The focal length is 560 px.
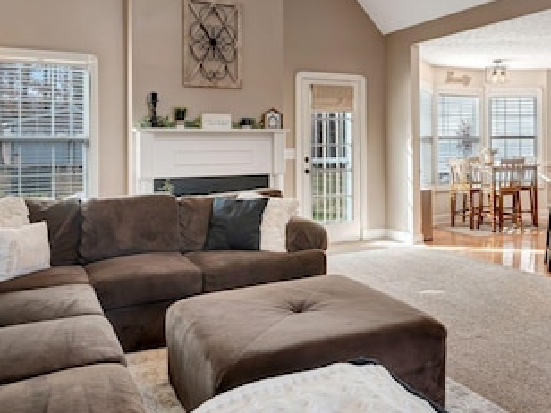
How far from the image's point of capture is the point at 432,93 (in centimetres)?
814

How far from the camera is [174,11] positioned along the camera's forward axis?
581cm

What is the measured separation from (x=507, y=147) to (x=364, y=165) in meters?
3.17

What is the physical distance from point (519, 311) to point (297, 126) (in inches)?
141

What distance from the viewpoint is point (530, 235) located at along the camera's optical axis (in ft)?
22.9

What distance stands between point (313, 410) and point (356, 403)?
12 cm

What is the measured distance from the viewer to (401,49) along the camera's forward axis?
21.9ft

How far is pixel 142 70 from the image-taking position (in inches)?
226

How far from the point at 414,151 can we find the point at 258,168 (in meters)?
1.94

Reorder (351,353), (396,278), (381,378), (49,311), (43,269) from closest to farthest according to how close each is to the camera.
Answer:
(381,378)
(351,353)
(49,311)
(43,269)
(396,278)

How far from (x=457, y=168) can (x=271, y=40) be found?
11.3 feet

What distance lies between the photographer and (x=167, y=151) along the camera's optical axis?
5.83m

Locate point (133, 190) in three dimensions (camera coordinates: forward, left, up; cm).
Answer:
(592, 137, 19)

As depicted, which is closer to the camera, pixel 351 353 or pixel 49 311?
pixel 351 353

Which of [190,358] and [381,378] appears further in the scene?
[190,358]

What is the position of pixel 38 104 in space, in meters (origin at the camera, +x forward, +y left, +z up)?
(5.75, 2.22, 1.00)

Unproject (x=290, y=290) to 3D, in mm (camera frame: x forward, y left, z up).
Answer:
(2954, -95, -420)

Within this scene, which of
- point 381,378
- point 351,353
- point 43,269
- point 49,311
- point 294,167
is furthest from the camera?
point 294,167

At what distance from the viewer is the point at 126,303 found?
358cm

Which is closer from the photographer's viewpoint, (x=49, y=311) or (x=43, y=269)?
(x=49, y=311)

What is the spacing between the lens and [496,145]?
342 inches

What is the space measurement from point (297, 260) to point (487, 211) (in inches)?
191

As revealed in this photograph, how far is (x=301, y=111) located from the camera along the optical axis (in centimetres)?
668
